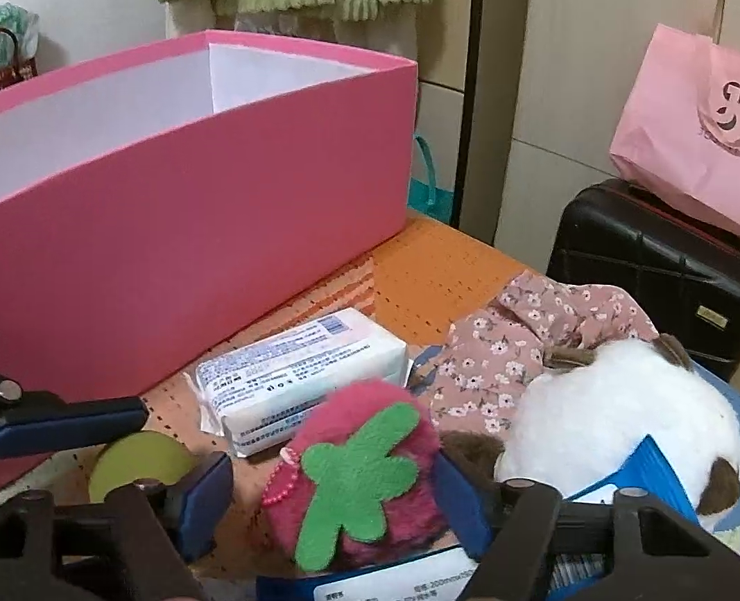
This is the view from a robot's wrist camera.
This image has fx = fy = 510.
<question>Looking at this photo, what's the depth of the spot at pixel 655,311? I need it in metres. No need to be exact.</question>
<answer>0.67</answer>
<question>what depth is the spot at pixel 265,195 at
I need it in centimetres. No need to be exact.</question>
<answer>22</answer>
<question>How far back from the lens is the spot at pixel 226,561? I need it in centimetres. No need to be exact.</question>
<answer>15</answer>
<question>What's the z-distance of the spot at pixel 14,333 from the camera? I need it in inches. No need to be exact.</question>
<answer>6</answer>
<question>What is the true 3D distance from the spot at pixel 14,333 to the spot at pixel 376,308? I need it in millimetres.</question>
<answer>174</answer>
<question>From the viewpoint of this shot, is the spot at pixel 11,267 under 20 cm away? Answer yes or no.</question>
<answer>yes</answer>
